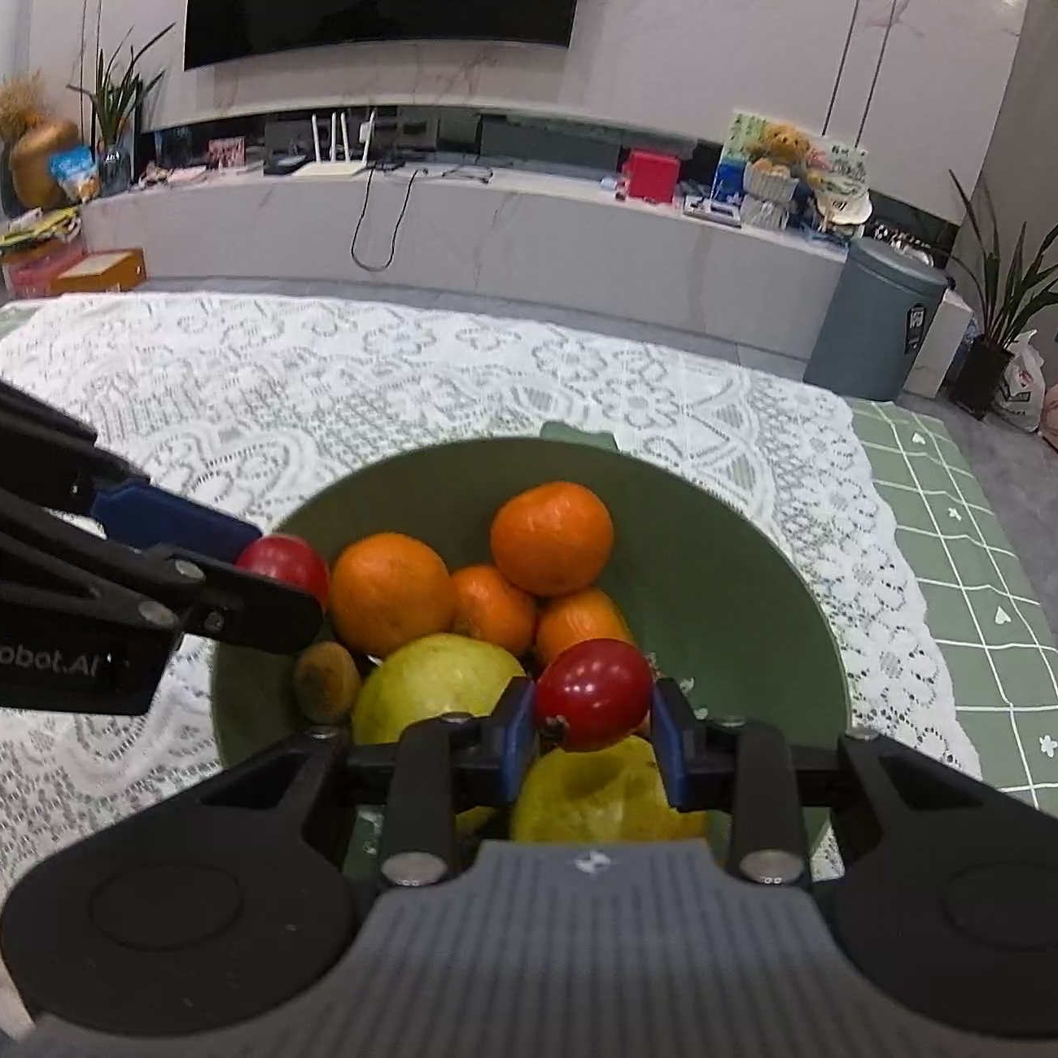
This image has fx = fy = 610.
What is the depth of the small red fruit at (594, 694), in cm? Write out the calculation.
True size ≈ 2.7 cm
Edge pixels: (594, 640), (594, 749)
Size in the image = 749 - 640 = 109 px
Distance from the camera = focal length · true size / size in the image = 610 · 2.7 / 109 = 15.1 cm
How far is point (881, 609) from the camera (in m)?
0.322
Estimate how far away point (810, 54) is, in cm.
113.9
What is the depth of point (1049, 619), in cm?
98.7
